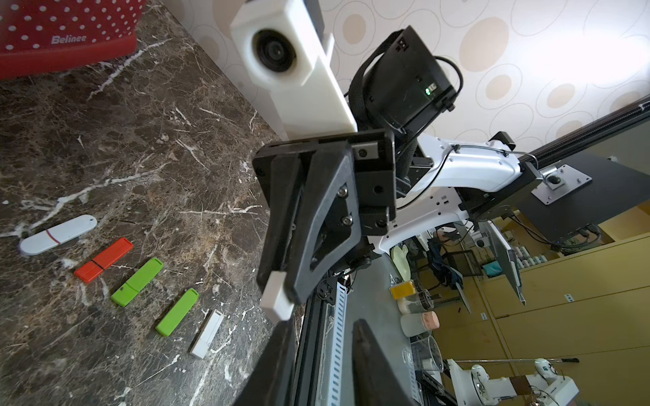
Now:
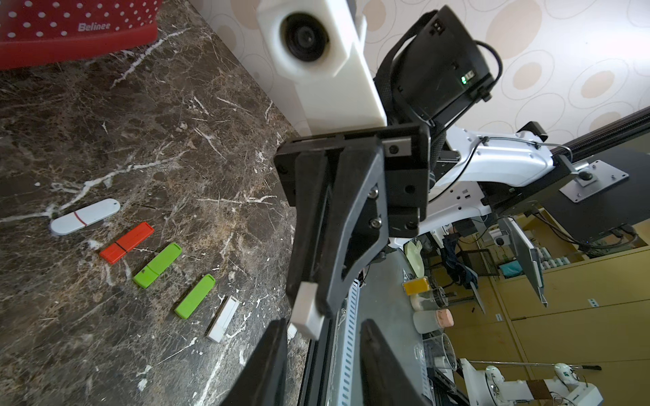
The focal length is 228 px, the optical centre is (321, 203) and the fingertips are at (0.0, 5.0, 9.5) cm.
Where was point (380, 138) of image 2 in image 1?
[350, 142]
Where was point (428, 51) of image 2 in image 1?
[396, 66]
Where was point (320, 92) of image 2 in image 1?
[292, 99]
